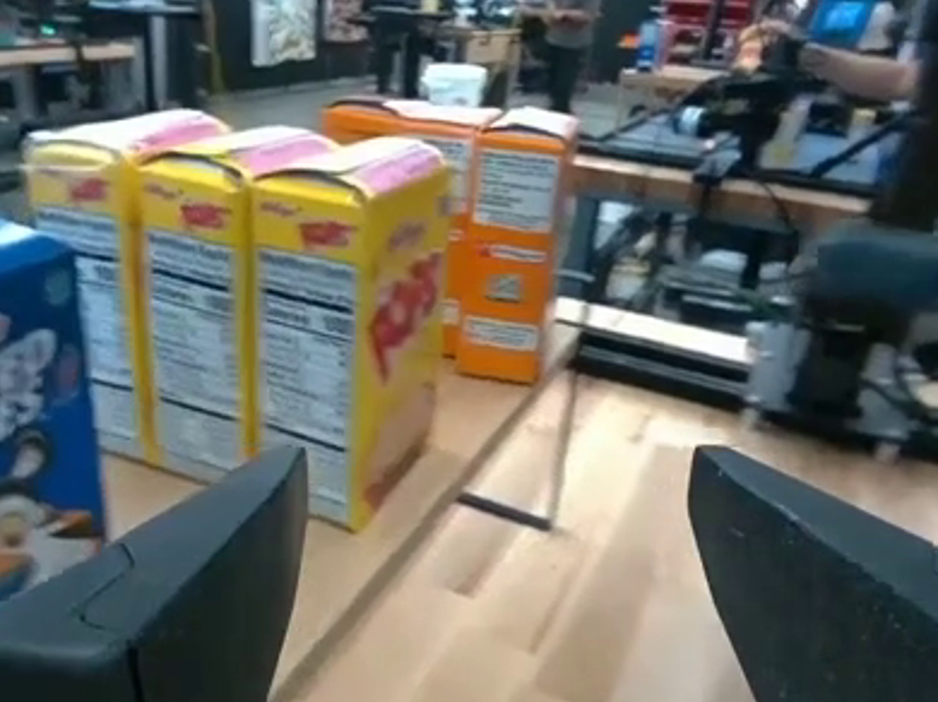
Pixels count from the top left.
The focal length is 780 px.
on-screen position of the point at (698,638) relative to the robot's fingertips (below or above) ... below
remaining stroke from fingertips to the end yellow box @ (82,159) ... 0.172 metres
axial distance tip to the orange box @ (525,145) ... 0.263 metres
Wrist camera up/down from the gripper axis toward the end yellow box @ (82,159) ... up
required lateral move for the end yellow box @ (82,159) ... left
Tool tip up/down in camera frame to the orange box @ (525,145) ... up
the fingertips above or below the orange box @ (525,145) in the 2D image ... below
